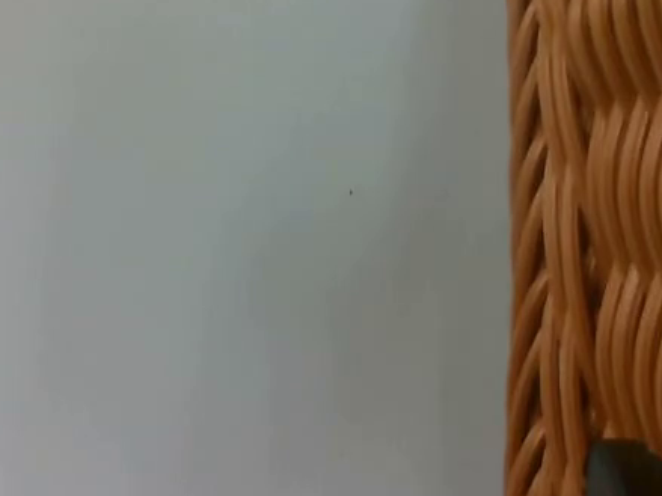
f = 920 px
Compare the depth of the spot at pixel 361,284 and the spot at pixel 97,345. Which is farther?
Answer: The spot at pixel 361,284.
Measure the spot at pixel 140,493 to the spot at pixel 288,74, straight line.
Answer: 0.142 m.
Tell me the distance from the camera to the spot at pixel 362,410.
Answer: 0.311 m.
Give me the depth of the spot at pixel 493,474.
Answer: 0.335 m.
What's the straight distance from the spot at pixel 361,284 over to the spot at pixel 493,474?
Answer: 0.086 m.
Estimate how far from the lens the spot at pixel 288,74 is.
Answer: 0.309 m.
Report the depth value at the spot at pixel 140,493.
Answer: 0.272 m.
How far apart, point to point, are the spot at pixel 362,410 and the spot at pixel 97,345?
Answer: 0.093 m.
